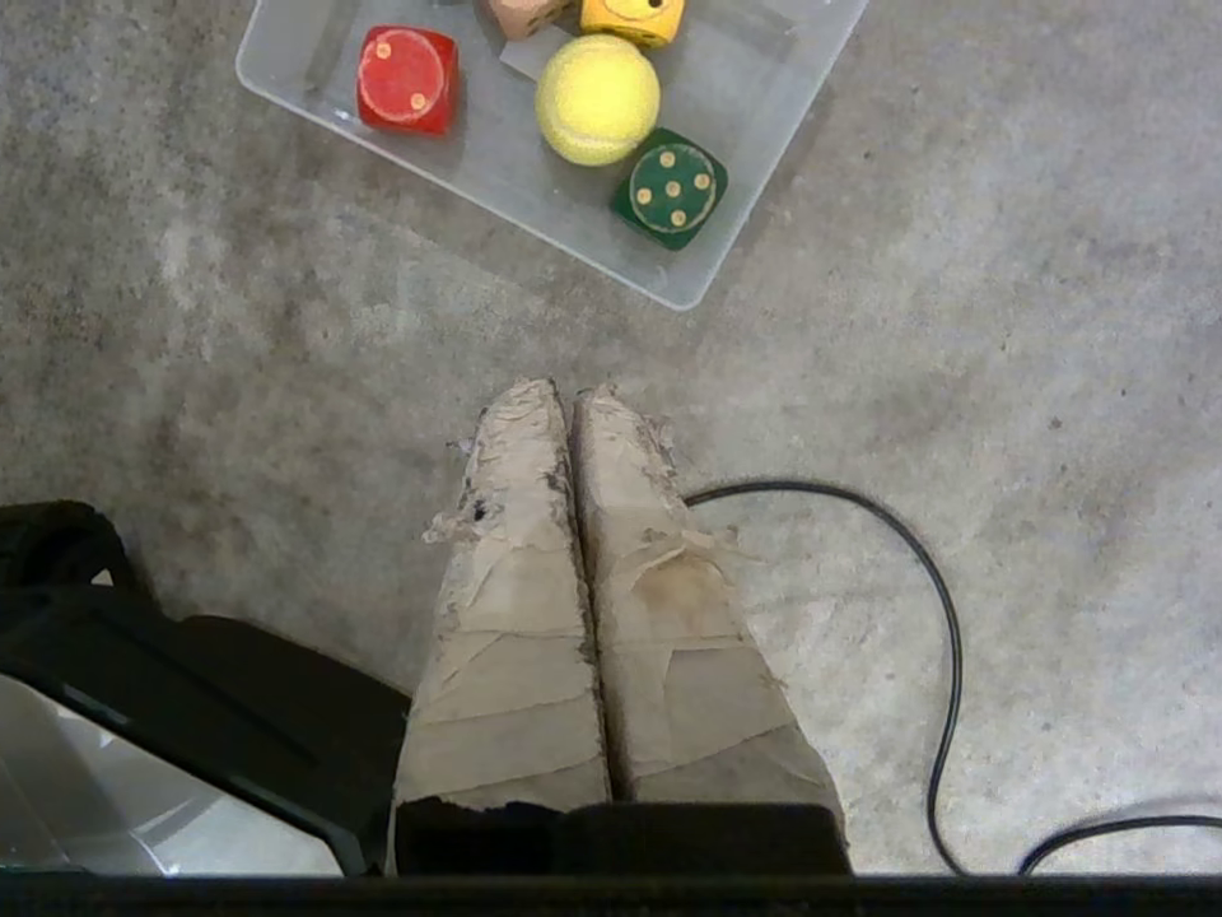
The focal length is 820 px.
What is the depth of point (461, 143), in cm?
47.6
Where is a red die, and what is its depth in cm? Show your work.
Pixel: (410, 55)
Edges: (358, 72), (457, 85)
Size in pixels = sqrt((457 - 358)^2 + (85 - 72)^2) = 100 px
Real size ≈ 5.1 cm
Distance from the camera = focal length * real size / size in pixels = 820 * 5.1 / 100 = 41.8 cm
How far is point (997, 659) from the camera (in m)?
0.550
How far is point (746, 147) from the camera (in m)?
0.450
